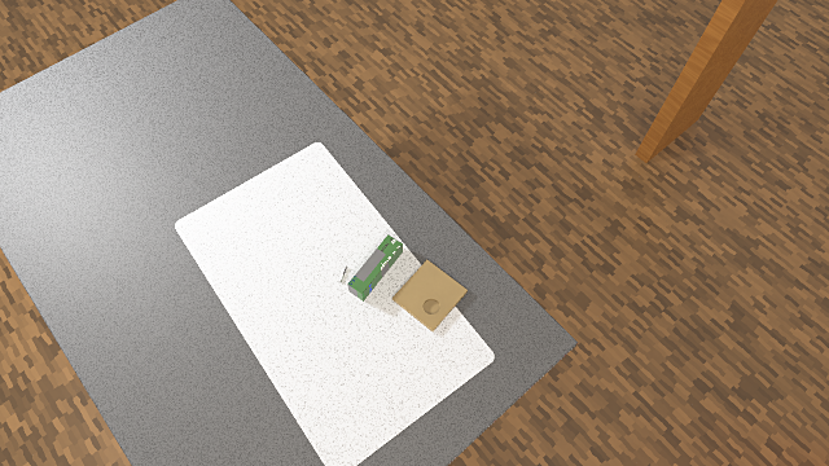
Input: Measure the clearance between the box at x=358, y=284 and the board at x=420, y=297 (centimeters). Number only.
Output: 4
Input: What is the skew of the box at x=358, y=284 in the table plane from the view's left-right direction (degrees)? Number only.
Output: 55
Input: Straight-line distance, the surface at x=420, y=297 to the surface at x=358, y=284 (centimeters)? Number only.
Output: 11
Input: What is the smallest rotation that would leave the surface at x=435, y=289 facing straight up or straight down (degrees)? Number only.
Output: 0
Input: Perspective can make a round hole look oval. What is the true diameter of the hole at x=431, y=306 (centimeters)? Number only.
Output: 3
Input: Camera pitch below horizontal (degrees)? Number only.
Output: 62
